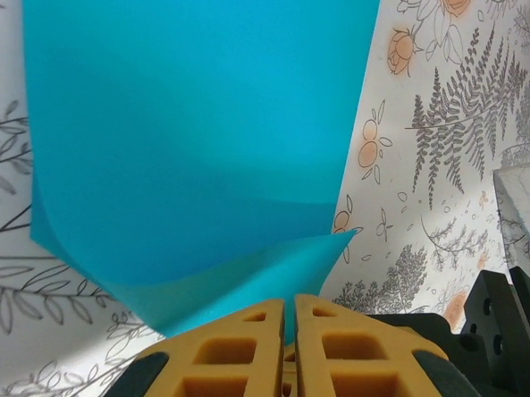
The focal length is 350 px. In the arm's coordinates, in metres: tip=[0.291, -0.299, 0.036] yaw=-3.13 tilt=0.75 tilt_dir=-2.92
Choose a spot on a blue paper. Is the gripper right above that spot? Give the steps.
Blue paper: at (193, 93)
Where the gripper would land: (238, 278)
Error right in the picture ≈ -0.008 m
Error up in the picture ≈ 0.057 m
Picture right, in the arm's axes = (cos(yaw), sin(yaw)) = (cos(-3.13), sin(-3.13)) = (-1.000, -0.012)
Picture up, in the arm's axes = (-sin(yaw), cos(yaw)) = (0.012, -1.000)
Move = error right · picture right + error up · picture up = -0.008 · (-1.000, -0.012) + 0.057 · (0.012, -1.000) = (0.009, -0.057) m
Goal = tip + move = (0.291, -0.299) + (0.009, -0.057) = (0.300, -0.356) m
Distance to move = √(0.009² + (-0.057)²) = 0.058 m
Lined up (within 0.02 m)? 0.058 ≥ 0.02, so no
